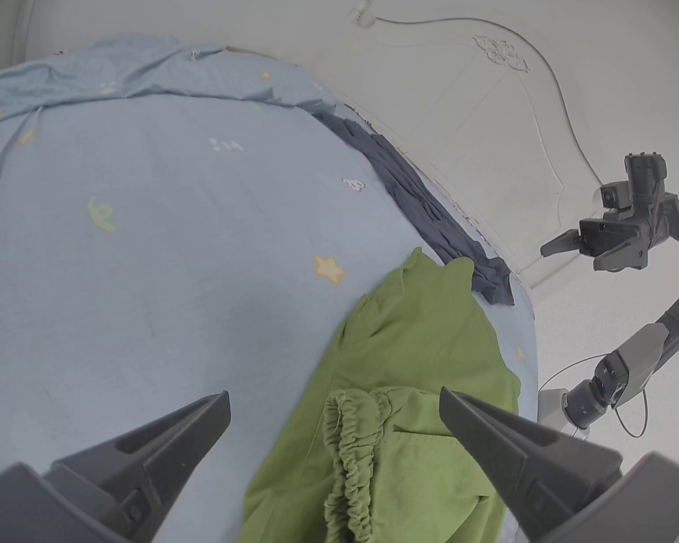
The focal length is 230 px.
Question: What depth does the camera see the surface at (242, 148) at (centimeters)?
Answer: The surface at (242, 148) sits about 30.5 centimeters away.

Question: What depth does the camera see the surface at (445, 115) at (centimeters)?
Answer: The surface at (445, 115) sits about 71.3 centimeters away.

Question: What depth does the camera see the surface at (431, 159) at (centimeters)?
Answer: The surface at (431, 159) sits about 80.8 centimeters away.

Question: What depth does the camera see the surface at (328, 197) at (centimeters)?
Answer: The surface at (328, 197) sits about 33.7 centimeters away.

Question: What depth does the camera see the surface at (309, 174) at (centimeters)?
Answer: The surface at (309, 174) sits about 35.1 centimeters away.

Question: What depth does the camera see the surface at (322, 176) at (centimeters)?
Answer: The surface at (322, 176) sits about 37.0 centimeters away.

